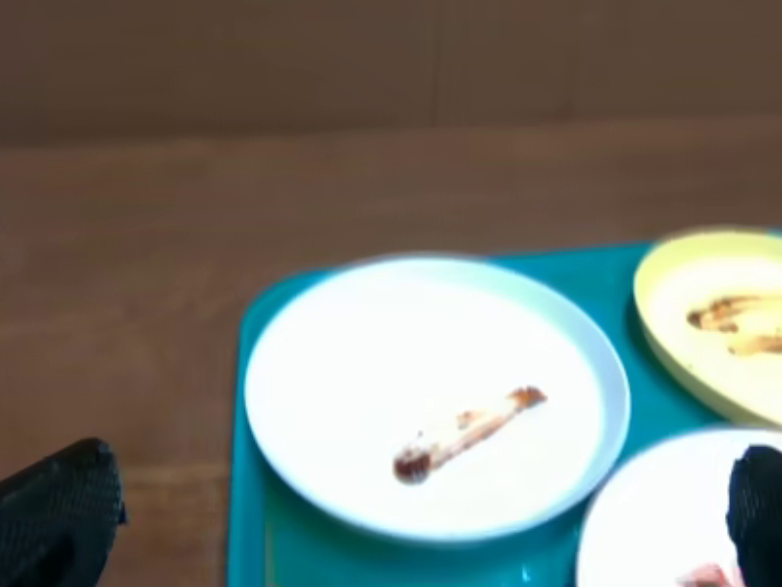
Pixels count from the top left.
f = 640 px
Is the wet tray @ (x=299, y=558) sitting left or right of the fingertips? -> left
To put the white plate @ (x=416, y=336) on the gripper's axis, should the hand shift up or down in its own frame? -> down
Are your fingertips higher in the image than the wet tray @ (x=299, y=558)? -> yes
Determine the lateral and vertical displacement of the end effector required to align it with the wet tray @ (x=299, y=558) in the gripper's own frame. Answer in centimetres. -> left: 4.9 cm and down: 14.8 cm
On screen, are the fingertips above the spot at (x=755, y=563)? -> yes
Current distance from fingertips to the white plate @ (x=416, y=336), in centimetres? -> approximately 26.3 cm
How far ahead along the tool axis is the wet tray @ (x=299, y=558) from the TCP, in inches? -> approximately 3.9 in
